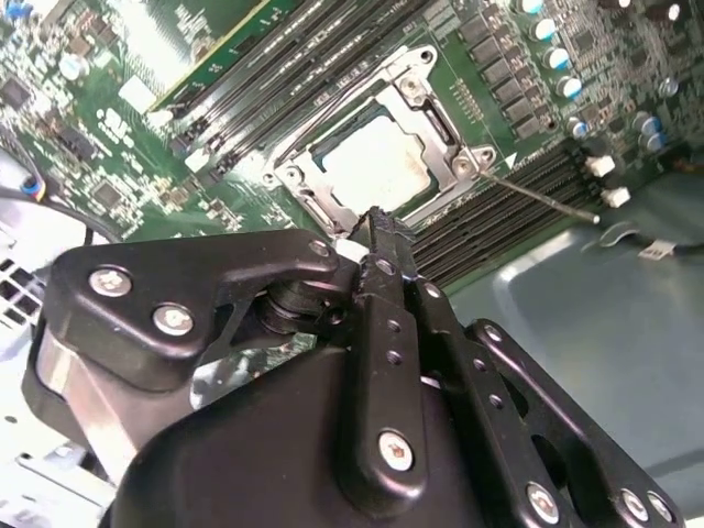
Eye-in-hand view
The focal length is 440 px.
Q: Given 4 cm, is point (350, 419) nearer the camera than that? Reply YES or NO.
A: NO
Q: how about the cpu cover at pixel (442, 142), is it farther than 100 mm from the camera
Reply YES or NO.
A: YES
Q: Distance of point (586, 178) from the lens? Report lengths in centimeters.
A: Approximately 20.9 cm
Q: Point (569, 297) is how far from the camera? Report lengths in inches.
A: Approximately 8.3 in
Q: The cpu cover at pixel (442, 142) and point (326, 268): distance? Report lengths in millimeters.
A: Approximately 123 mm
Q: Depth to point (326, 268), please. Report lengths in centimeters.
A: Approximately 10.8 cm
